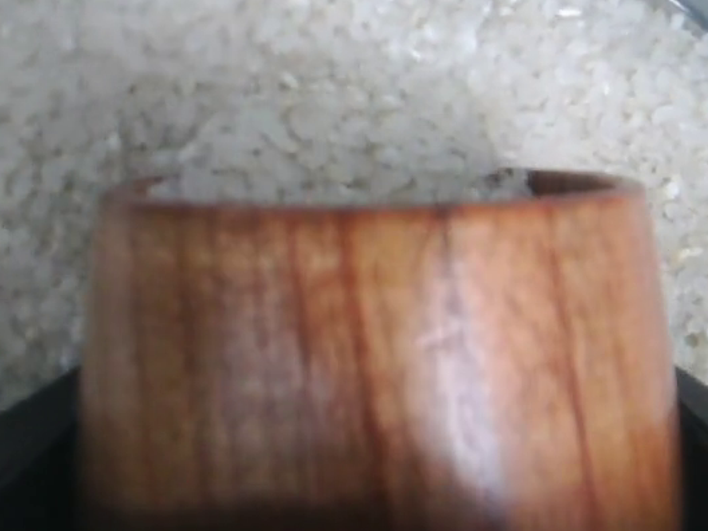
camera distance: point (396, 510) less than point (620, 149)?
Yes
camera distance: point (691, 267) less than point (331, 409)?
No
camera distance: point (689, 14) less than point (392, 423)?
No
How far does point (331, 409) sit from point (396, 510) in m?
0.01
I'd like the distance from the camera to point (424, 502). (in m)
0.06
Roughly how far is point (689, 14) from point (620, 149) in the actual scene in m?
0.03
